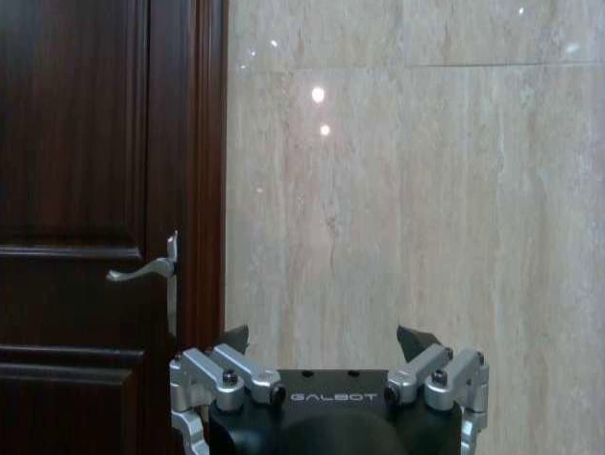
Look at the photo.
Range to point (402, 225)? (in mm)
434 mm, roughly.
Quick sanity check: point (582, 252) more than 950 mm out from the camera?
No.
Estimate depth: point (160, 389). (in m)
Depth: 0.571 m.
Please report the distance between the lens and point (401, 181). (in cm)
43.5 cm from the camera.
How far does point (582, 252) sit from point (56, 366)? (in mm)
Best guess: 880 mm.
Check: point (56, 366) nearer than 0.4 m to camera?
No.
